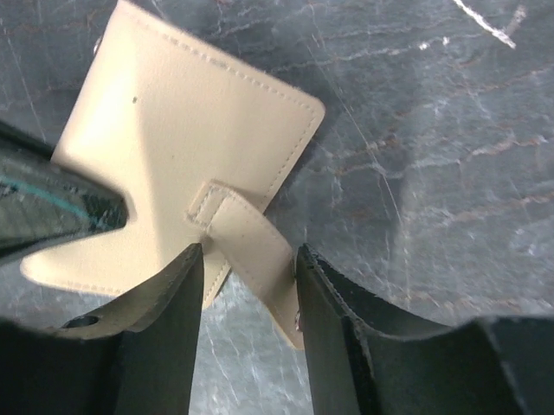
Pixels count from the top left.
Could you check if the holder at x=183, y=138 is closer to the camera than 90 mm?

no

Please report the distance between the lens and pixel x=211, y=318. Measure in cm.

Somewhere near 17.4 cm.

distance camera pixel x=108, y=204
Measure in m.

Looks like 0.126 m.

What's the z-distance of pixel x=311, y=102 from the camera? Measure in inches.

Roughly 5.3 in.

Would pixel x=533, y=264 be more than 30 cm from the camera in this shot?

no

